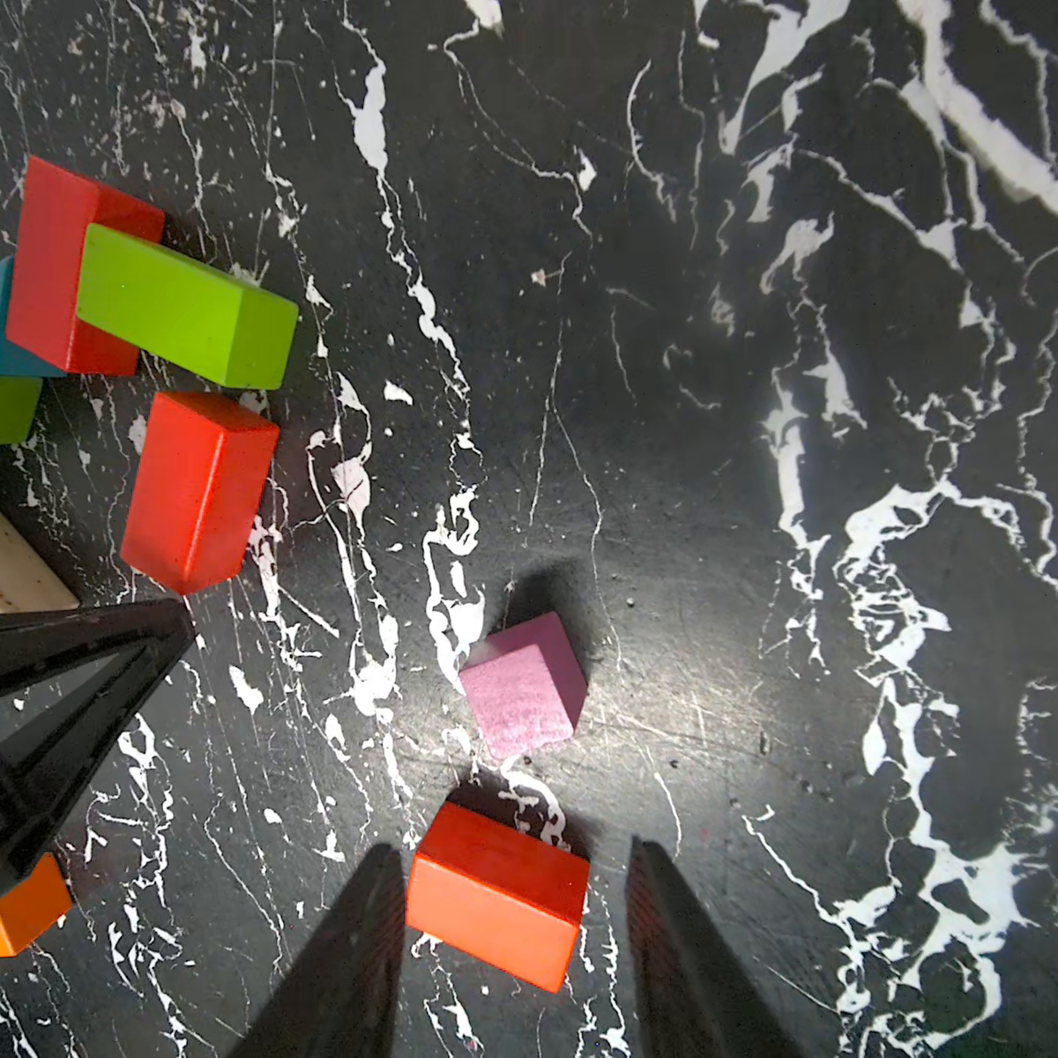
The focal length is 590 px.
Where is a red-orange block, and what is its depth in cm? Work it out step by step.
Position in the image: (499, 887)
Edge pixels: (414, 858), (578, 930)
Size in pixels = √((578 - 414)² + (930 - 858)²) = 179 px
Physical size ≈ 5.8 cm
Depth = focal length × physical size / size in pixels = 590 × 5.8 / 179 = 19.1 cm
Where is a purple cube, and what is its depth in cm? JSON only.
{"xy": [522, 677], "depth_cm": 18.0}
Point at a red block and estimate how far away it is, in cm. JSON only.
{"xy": [211, 443], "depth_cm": 19.2}
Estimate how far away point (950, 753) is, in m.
0.18
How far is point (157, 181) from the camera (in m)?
0.21
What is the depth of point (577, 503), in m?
0.20
